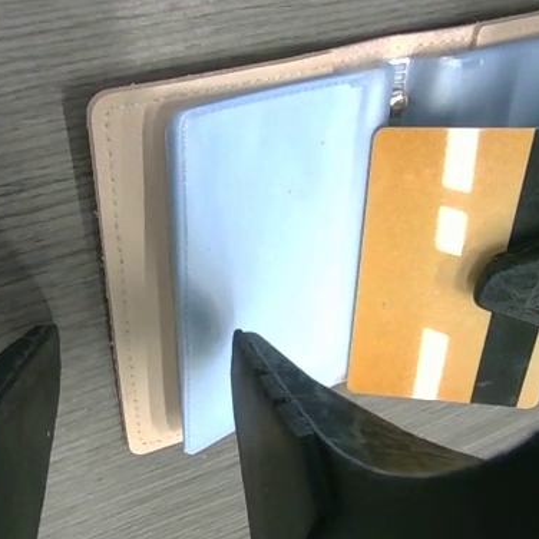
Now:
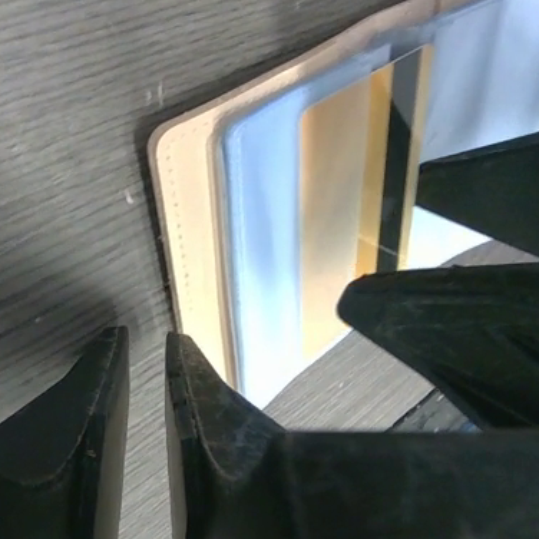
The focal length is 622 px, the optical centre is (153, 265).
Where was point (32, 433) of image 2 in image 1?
on the gripper
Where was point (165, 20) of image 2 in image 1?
out of view
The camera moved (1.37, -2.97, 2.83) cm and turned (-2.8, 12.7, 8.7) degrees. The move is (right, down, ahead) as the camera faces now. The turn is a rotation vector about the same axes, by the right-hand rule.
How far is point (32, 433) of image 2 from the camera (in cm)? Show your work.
Match in image 1: it moves with the camera, so can't triangulate
Depth by eye ≈ 8.3 cm
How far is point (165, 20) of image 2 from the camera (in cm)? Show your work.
Match in image 1: out of view, so can't triangulate
Depth by eye ≈ 12.4 cm
